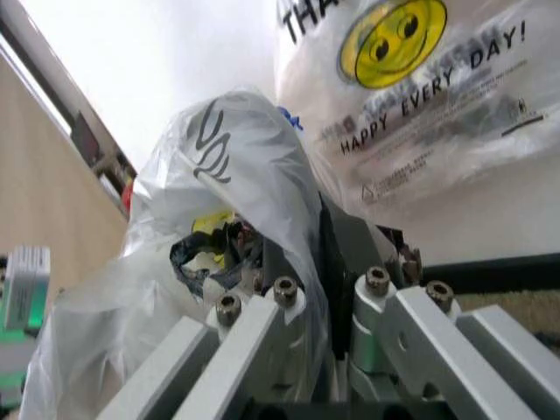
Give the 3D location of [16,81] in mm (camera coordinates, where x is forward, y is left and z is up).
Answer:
(1749, 1609, 598)

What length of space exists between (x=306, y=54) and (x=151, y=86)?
1.392 feet

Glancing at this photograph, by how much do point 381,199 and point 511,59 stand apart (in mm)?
185

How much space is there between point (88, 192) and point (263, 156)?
89.18 inches

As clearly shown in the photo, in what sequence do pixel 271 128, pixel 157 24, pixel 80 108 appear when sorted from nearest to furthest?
pixel 271 128
pixel 157 24
pixel 80 108

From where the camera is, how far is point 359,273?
9.7 centimetres

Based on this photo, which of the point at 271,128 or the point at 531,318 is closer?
the point at 271,128

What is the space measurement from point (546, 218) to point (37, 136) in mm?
2368

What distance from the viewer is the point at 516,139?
1.078 ft

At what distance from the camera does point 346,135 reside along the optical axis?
15.48 inches

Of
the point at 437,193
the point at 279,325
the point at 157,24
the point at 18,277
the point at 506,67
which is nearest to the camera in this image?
the point at 279,325

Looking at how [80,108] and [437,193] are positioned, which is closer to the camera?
[437,193]

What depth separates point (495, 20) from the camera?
11.71 inches

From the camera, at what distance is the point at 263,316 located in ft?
0.249

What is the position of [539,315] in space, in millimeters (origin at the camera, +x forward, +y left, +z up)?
(410, -381, -114)

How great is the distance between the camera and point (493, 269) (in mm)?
448

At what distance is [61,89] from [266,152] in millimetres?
4528

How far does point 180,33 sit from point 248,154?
48.6cm

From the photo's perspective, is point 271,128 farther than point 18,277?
No

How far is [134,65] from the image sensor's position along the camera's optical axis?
2.086 ft

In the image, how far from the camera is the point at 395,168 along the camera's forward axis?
38.9 cm

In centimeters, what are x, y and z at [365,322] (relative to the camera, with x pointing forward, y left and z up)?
(9.1, -2.8, -2.7)

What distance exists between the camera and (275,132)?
137 millimetres
